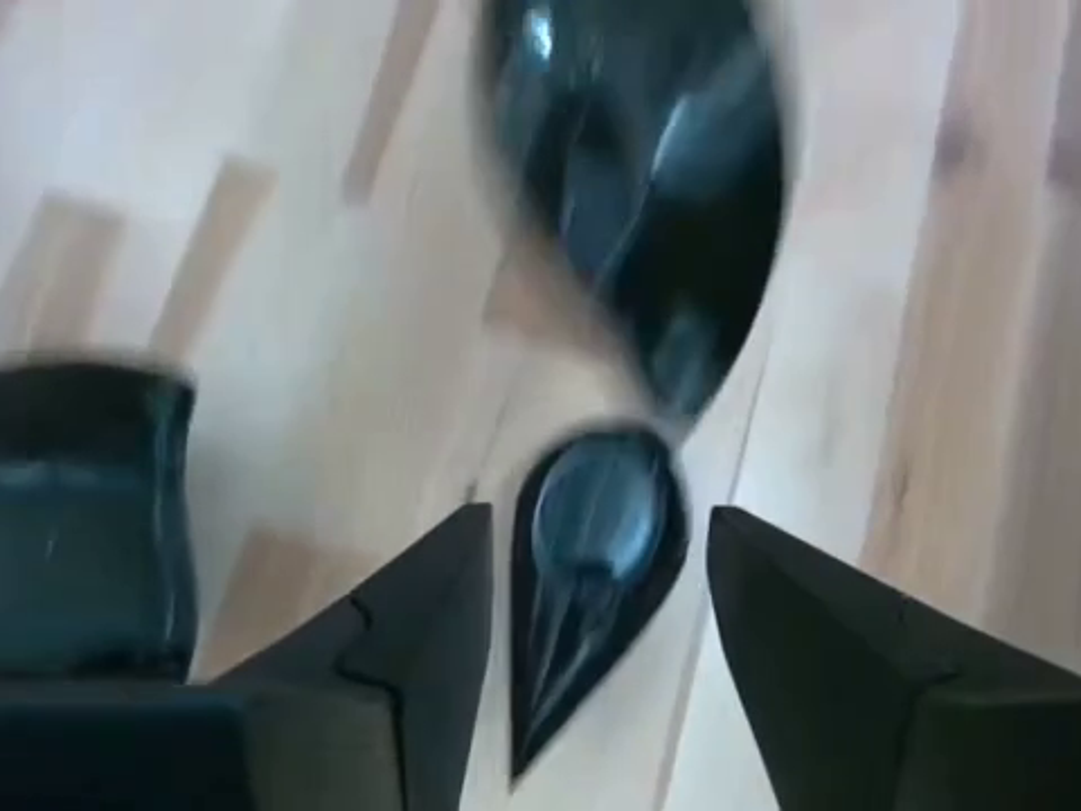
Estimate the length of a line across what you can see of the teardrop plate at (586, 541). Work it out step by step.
True span: about 4.2 cm
Edge pixels: (512, 603), (658, 603)
Span in the image = 658 - 512 = 146 px
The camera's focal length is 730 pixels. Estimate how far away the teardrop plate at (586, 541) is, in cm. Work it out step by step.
Distance from the camera = focal length * true span / span in the image = 730 * 4.2 / 146 = 21.0 cm
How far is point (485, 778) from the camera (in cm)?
19.8
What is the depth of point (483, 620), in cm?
9.6
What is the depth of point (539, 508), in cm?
20.7
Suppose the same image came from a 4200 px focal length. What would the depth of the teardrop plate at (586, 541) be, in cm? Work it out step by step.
Distance from the camera = focal length * true span / span in the image = 4200 * 4.2 / 146 = 120.8 cm
